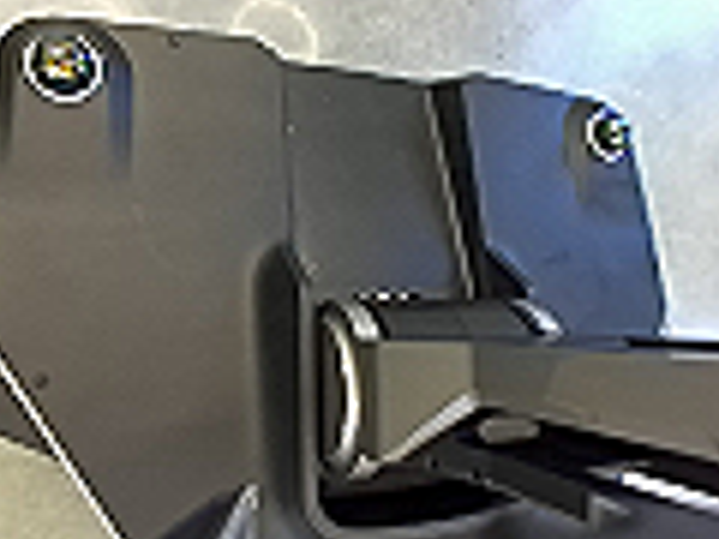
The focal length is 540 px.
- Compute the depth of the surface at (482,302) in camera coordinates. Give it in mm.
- 426 millimetres.
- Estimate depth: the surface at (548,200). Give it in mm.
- 580 millimetres.
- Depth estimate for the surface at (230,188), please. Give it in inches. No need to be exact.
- Estimated at 17 inches.
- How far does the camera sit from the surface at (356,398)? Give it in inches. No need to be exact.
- Maybe 14 inches.
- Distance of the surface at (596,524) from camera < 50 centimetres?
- yep
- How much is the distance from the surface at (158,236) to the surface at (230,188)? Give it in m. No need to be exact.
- About 0.07 metres.
